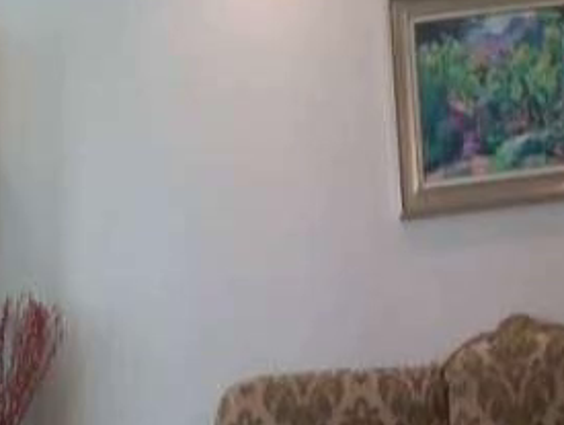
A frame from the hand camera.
Please tell me the depth of the point at (470, 21) as seen from the camera. I need it in m. No need to be exact.
Answer: 2.5 meters.
Tell me which of the point at (482, 85) and the point at (91, 44) is more distant from the lens.
Answer: The point at (91, 44).
From the camera, how far is the point at (222, 343), in m? No need to be exact.
Answer: 2.6 meters.
Depth check: is the point at (327, 419) in front of the point at (189, 235) from the camera's point of view? Answer yes or no.
Answer: Yes.
camera to the point at (173, 99) distance pls
I need it in m. No need to be exact.
Answer: 2.8 meters.
